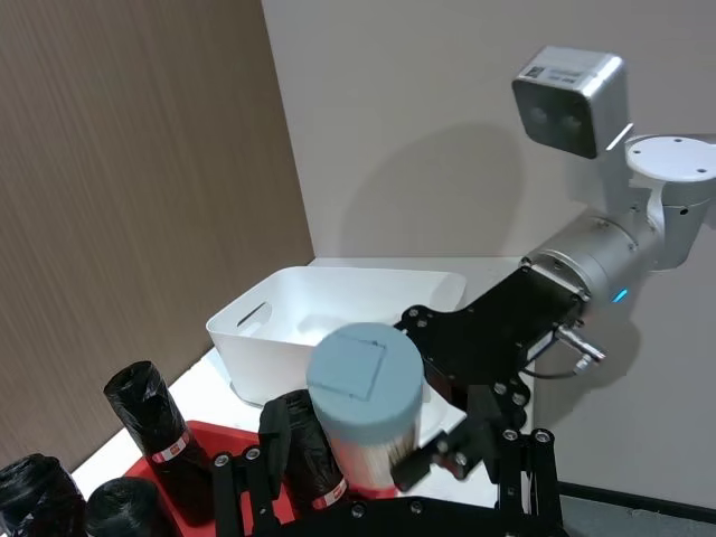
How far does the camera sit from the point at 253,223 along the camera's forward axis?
816mm

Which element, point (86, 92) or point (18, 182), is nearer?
point (18, 182)

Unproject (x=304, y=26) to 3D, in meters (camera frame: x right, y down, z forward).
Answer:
(-0.101, -0.434, 0.803)

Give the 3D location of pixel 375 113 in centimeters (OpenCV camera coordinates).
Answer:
(2.8, -28.1, 82.9)

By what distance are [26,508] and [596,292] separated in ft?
1.229

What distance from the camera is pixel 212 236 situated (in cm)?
71.8

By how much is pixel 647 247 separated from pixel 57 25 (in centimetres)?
61.9

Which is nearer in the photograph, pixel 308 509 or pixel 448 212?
pixel 308 509

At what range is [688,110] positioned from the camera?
66.9 cm

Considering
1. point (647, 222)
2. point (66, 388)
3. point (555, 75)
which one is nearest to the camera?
point (555, 75)

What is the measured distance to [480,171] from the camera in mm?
810

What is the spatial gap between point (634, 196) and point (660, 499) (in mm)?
1101

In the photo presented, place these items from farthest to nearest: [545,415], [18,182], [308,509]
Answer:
[545,415], [18,182], [308,509]

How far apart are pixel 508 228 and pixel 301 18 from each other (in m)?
0.546

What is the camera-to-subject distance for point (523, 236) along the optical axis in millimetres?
835

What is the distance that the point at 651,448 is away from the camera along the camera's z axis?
959mm

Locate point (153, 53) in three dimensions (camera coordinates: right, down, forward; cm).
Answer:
(-28.8, -29.3, 60.9)

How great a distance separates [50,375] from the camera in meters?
0.484

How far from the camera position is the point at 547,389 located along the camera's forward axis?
3.229ft

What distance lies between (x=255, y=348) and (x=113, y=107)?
0.356m

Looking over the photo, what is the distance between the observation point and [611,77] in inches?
6.93

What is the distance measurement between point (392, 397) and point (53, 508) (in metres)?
0.267

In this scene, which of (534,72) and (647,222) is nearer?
(534,72)
